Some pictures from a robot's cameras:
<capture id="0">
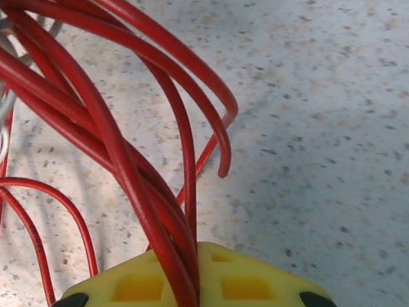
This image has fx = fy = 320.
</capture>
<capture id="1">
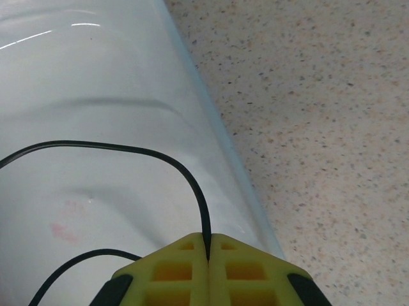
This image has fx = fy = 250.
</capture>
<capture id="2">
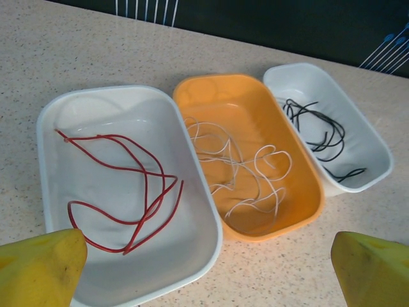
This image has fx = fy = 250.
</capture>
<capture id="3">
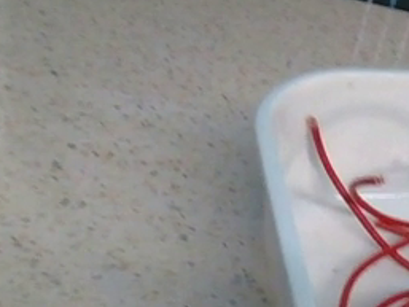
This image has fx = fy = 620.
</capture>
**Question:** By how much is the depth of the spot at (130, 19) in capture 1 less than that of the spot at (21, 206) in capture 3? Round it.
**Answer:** 10 cm

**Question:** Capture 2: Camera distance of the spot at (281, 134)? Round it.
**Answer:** 38 cm

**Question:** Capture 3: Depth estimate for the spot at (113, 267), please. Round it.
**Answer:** 24 cm

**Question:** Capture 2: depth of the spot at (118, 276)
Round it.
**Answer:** 27 cm

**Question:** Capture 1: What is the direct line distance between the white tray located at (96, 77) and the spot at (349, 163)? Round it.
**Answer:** 19 cm

